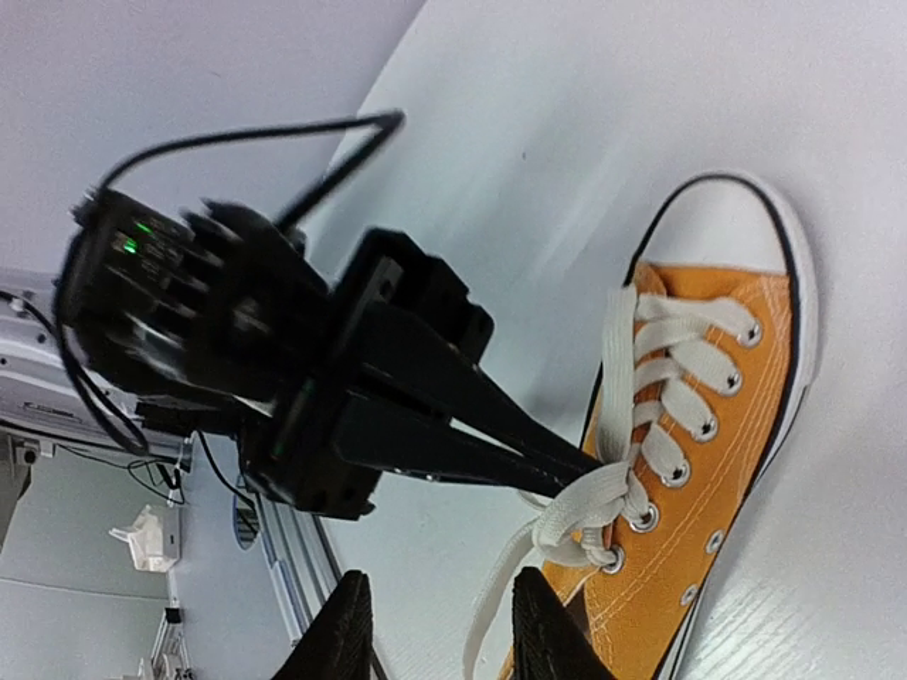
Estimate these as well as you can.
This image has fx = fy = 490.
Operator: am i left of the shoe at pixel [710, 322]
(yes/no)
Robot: yes
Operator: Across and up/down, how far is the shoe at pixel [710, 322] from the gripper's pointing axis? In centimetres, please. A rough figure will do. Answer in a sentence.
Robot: The in-plane displacement from the gripper axis to the shoe at pixel [710, 322] amounts to 8 centimetres right and 3 centimetres up.
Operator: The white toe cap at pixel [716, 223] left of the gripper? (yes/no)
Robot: no
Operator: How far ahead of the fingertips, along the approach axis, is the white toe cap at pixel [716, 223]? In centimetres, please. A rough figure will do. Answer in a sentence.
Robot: Depth-wise, along the approach, the white toe cap at pixel [716, 223] lies in front of the fingers by 9 centimetres.
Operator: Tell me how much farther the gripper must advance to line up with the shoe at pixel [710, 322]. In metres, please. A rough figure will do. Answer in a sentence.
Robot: The forward offset of the shoe at pixel [710, 322] from the gripper's fingertips along the approach axis is 0.07 metres.
